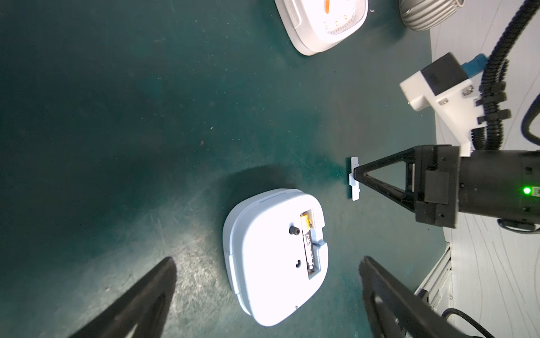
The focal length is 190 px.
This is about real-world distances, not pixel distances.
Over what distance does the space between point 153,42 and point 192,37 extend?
0.03 m

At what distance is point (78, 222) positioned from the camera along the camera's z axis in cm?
11.0

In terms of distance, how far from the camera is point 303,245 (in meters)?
0.16

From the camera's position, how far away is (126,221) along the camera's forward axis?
0.12m

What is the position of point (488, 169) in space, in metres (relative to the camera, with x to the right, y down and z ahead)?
(0.189, 0.005, 0.160)

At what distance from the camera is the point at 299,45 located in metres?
0.20

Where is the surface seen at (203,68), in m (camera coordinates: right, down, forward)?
(-0.052, -0.071, 0.151)

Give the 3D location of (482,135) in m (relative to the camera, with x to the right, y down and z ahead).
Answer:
(0.199, -0.025, 0.174)

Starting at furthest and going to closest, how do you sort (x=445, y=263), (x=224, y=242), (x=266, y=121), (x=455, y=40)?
(x=445, y=263) > (x=455, y=40) > (x=266, y=121) > (x=224, y=242)

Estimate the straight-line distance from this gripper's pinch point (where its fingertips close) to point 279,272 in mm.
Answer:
58

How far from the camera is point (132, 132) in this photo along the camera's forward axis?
12.4 cm

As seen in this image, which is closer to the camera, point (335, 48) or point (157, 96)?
point (157, 96)

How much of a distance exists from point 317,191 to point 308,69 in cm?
13.4

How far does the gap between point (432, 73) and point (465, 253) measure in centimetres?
59.0

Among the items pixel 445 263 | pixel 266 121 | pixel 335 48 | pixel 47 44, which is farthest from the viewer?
pixel 445 263

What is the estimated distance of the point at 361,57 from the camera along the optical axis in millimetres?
282

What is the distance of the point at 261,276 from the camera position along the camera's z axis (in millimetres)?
137

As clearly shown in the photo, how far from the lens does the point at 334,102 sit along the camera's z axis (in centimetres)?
24.6

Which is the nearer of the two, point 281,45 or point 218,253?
point 218,253

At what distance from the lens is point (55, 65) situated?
0.345 feet

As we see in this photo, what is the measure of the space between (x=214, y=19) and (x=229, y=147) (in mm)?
100

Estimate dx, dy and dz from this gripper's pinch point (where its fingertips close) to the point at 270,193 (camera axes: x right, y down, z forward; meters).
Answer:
(0.003, -0.025, 0.075)

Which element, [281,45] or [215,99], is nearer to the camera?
[215,99]

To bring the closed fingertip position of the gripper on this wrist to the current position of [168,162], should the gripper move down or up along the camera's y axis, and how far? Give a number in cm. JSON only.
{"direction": "up", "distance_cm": 5.1}

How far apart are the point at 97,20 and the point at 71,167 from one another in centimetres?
8.5

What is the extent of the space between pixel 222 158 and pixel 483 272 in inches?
29.07

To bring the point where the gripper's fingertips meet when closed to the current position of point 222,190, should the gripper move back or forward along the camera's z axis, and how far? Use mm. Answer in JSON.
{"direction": "forward", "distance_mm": 64}
